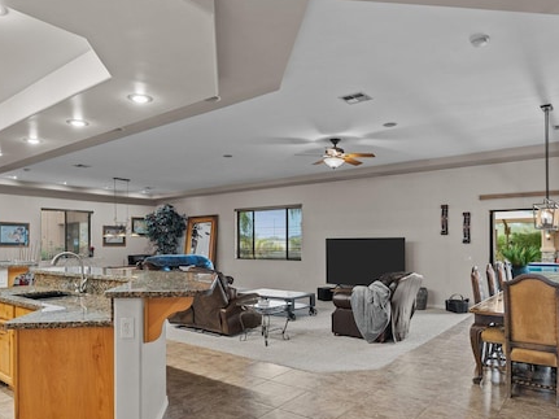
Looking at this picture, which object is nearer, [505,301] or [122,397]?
[122,397]

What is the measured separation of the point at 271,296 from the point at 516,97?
4.54 metres

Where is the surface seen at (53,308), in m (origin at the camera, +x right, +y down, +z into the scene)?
(-1.65, 0.72, 3.00)

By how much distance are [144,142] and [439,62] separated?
14.8 ft

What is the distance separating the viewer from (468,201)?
7.92 metres

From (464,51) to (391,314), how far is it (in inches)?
131

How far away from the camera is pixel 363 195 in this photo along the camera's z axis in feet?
30.4

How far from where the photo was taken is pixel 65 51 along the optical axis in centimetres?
344

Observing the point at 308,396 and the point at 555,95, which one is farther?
the point at 555,95

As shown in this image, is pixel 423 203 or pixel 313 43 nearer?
pixel 313 43

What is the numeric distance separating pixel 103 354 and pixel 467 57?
12.1ft

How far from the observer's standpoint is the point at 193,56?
286 centimetres

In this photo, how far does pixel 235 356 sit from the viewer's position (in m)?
4.82

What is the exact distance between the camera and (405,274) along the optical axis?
19.4 feet

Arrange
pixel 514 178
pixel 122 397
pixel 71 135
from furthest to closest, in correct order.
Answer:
pixel 514 178 > pixel 71 135 > pixel 122 397

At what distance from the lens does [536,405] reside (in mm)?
3371

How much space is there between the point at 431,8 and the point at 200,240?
10.4 metres

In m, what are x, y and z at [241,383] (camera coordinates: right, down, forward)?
(-0.36, 1.65, 3.87)

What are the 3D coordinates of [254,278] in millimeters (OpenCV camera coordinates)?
(-666, 1855, 11127)

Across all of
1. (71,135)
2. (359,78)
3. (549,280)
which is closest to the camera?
(549,280)

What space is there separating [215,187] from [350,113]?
6.81 meters

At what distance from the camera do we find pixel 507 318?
3.52 meters

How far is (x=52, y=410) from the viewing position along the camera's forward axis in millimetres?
2453
